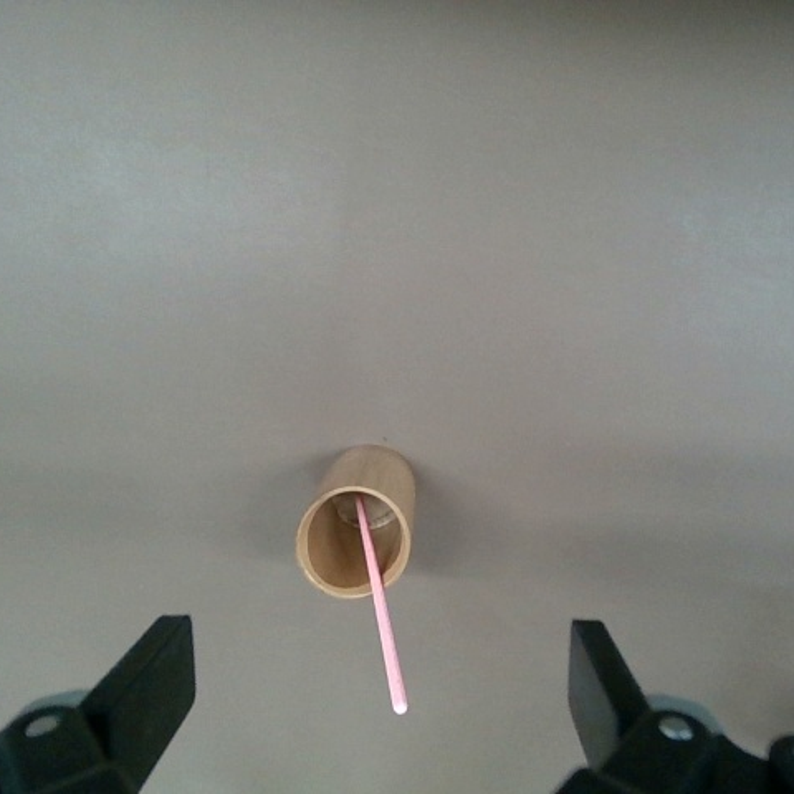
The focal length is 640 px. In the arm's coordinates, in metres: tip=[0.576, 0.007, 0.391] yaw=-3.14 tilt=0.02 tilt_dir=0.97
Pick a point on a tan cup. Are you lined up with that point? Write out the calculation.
Tan cup: pixel (330, 550)
Where the gripper would land: (420, 407)
Gap right in the picture ≈ -0.067 m
Gap up in the picture ≈ -0.094 m
Picture right, in the arm's axes = (cos(yaw), sin(yaw)) = (cos(-3.14), sin(-3.14)) = (-1.000, -0.002)
Picture up, in the arm's axes = (-sin(yaw), cos(yaw)) = (0.002, -1.000)
Move = gap right × picture right + gap up × picture up = -0.067 × (-1.000, -0.002) + (-0.094) × (0.002, -1.000) = (0.067, 0.094) m
Goal = tip + move = (0.576, 0.007) + (0.067, 0.094) = (0.643, 0.101) m
Distance to move = √(0.067² + 0.094²) = 0.115 m
Lined up (within 0.02 m)? 0.115 ≥ 0.02, so no
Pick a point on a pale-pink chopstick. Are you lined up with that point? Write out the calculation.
Pale-pink chopstick: pixel (399, 702)
Where the gripper would land: (420, 407)
Gap right in the picture ≈ -0.009 m
Gap up in the picture ≈ -0.134 m
Picture right, in the arm's axes = (cos(yaw), sin(yaw)) = (cos(-3.14), sin(-3.14)) = (-1.000, -0.002)
Picture up, in the arm's axes = (-sin(yaw), cos(yaw)) = (0.002, -1.000)
Move = gap right × picture right + gap up × picture up = -0.009 × (-1.000, -0.002) + (-0.134) × (0.002, -1.000) = (0.009, 0.134) m
Goal = tip + move = (0.576, 0.007) + (0.009, 0.134) = (0.585, 0.141) m
Distance to move = √(0.009² + 0.134²) = 0.134 m
Lined up (within 0.02 m)? 0.134 ≥ 0.02, so no
